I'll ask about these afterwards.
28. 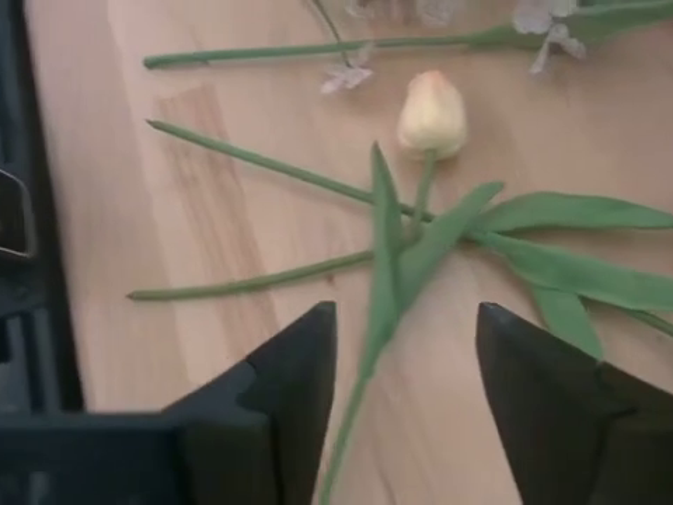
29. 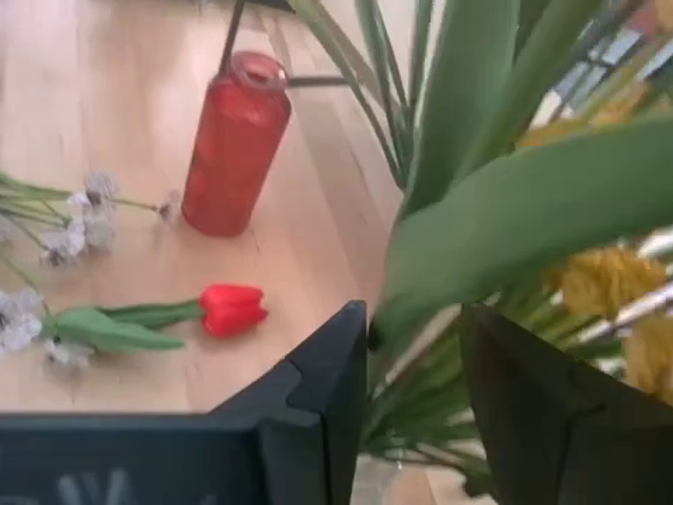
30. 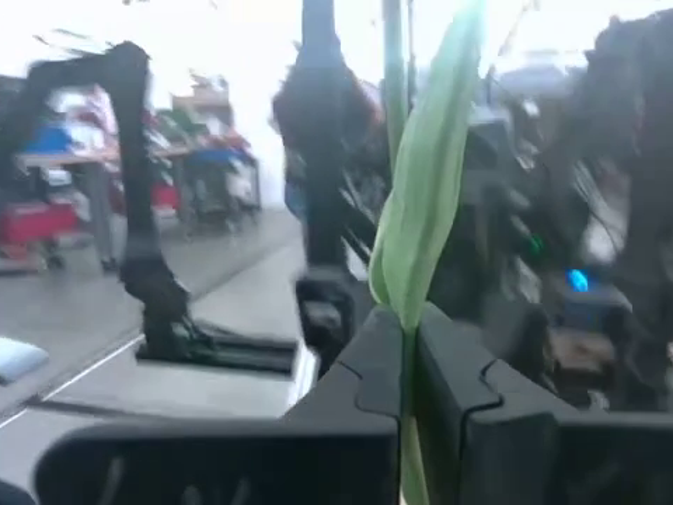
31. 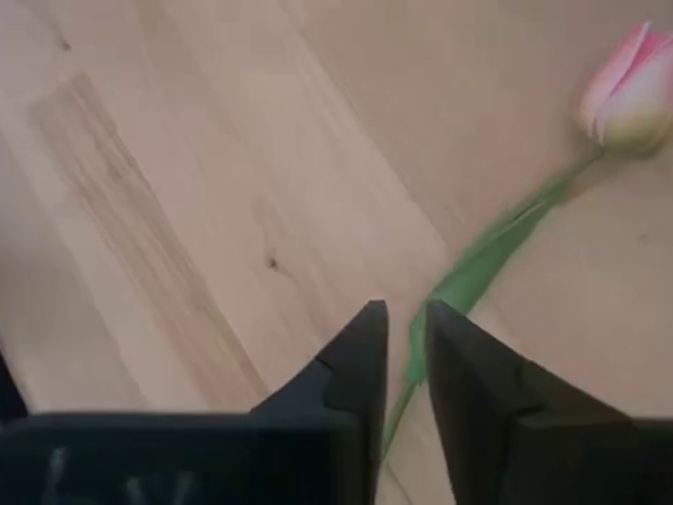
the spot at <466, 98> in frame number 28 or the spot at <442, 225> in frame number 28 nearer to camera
The spot at <442, 225> in frame number 28
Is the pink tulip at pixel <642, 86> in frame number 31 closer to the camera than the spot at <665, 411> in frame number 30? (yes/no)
Yes
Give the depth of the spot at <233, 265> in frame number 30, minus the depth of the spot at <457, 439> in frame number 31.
350.8cm
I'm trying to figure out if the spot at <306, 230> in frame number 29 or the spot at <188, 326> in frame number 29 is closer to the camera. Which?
The spot at <188, 326> in frame number 29
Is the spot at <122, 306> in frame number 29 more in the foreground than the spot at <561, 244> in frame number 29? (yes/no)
No
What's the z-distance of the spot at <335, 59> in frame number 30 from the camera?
47.0cm
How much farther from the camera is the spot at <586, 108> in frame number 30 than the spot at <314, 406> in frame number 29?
29.0cm
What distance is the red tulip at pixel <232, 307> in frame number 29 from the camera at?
28.9cm
